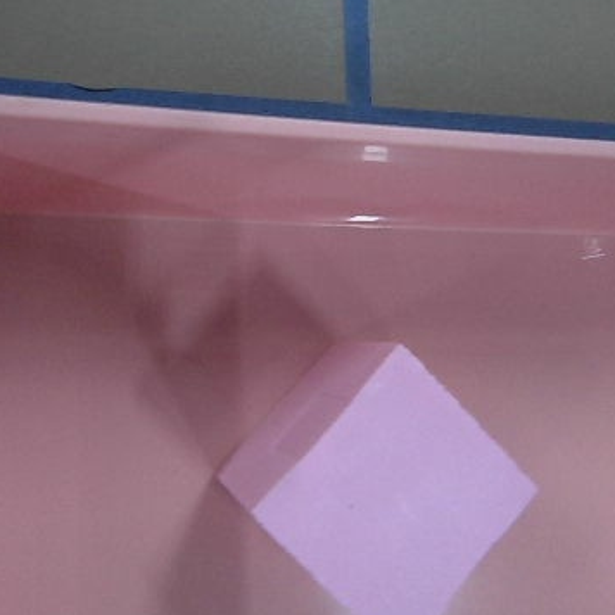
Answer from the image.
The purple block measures 7.9 cm across.
